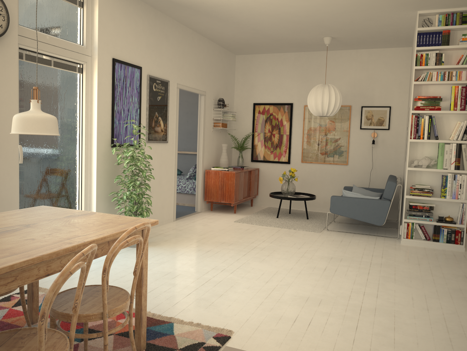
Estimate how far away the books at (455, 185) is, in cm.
500.2
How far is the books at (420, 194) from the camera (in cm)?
515.8
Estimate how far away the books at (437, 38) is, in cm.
500.9
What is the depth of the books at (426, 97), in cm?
508.8
